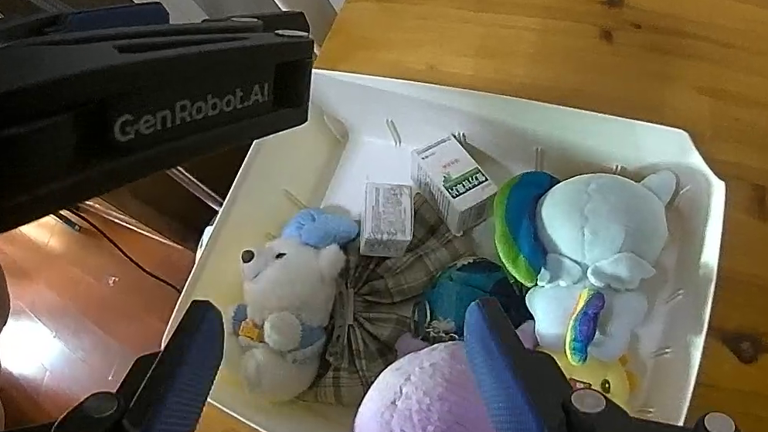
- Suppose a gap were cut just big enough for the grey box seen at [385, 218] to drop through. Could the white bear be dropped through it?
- no
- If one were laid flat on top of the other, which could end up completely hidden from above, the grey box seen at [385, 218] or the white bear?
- the grey box
